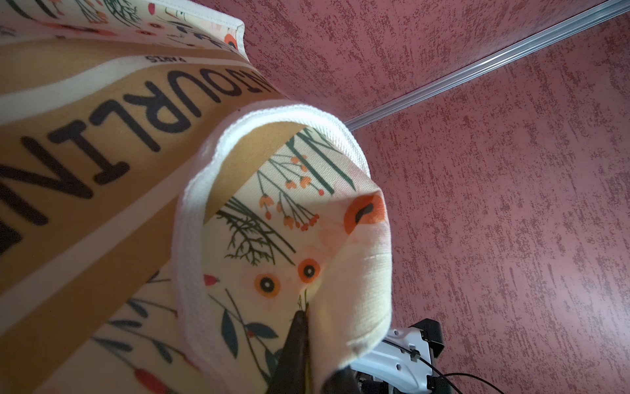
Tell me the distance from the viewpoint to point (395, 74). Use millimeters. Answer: 665 mm
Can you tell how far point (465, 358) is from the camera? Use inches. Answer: 29.3 in
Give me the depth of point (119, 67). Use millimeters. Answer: 110 mm
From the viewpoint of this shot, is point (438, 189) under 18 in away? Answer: no
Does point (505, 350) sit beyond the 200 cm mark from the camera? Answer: no
